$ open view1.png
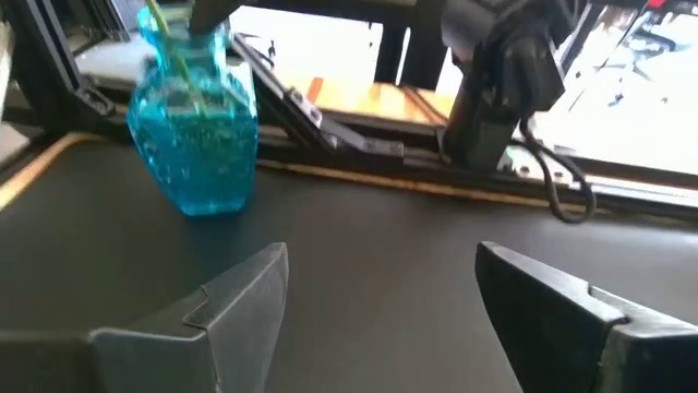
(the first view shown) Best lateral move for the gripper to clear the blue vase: right.
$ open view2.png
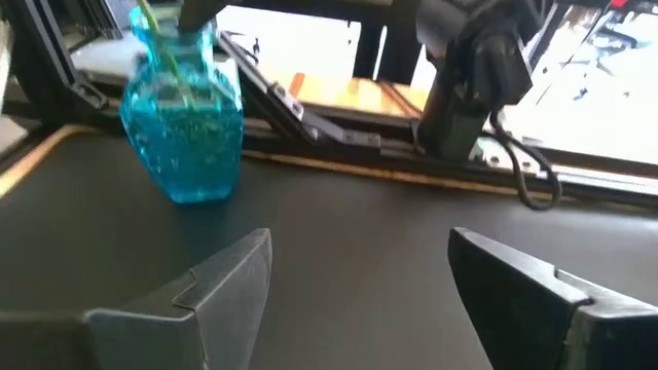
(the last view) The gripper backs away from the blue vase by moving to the right.
